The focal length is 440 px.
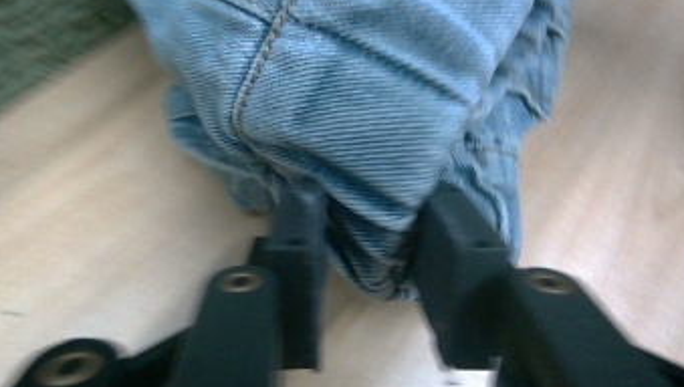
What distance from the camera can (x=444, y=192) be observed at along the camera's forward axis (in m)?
0.098

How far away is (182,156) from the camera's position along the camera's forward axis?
0.179 metres

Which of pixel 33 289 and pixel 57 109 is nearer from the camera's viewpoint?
pixel 33 289

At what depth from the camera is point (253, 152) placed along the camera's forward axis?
0.100 metres

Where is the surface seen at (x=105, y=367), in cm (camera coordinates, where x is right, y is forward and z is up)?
(-3.2, 5.7, -2.3)

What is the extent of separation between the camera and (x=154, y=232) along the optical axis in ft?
0.534

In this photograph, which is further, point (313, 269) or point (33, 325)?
point (33, 325)

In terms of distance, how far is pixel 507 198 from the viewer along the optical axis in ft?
0.405

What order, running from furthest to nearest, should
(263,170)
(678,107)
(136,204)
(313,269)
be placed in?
1. (678,107)
2. (136,204)
3. (263,170)
4. (313,269)

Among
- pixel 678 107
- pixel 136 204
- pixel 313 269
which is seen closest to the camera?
pixel 313 269

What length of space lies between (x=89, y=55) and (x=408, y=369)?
0.637ft

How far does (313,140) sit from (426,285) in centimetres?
3.9

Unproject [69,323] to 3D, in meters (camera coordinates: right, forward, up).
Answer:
(-0.093, 0.145, -0.044)

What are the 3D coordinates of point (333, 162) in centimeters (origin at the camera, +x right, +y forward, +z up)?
(-0.2, 9.1, 0.6)

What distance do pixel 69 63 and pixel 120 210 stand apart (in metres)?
0.081

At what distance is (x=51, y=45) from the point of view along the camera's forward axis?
0.602ft

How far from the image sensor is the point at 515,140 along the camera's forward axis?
131 mm

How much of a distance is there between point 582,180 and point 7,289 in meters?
0.229

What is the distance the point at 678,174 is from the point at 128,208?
23.6cm

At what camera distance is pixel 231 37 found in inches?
3.51

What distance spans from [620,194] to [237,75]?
6.90 inches

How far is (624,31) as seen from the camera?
0.241m

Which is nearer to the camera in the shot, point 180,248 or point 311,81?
point 311,81
